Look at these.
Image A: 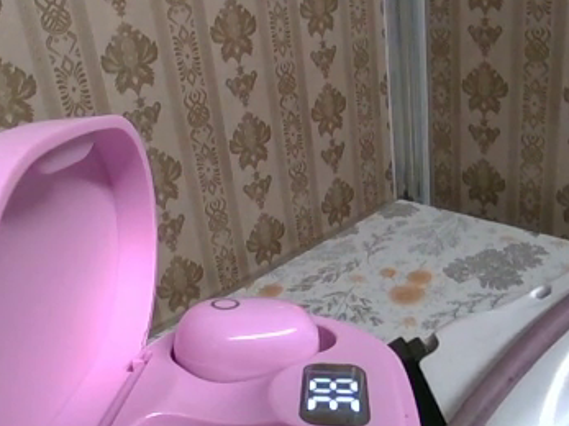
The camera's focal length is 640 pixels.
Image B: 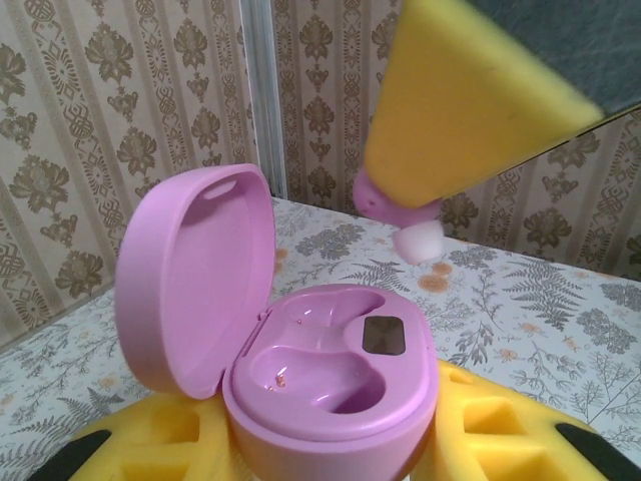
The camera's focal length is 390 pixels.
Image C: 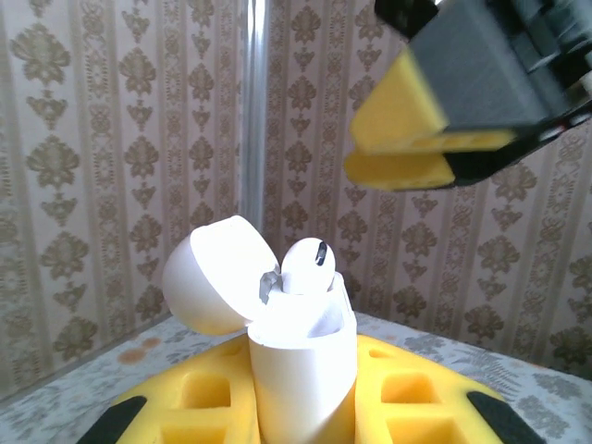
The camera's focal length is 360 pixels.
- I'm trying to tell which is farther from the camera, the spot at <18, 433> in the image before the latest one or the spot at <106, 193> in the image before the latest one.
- the spot at <106, 193> in the image before the latest one
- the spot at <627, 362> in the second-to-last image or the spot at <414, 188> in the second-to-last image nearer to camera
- the spot at <414, 188> in the second-to-last image
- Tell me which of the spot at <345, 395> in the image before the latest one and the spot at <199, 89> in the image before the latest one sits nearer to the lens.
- the spot at <345, 395> in the image before the latest one
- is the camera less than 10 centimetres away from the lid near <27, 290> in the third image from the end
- yes
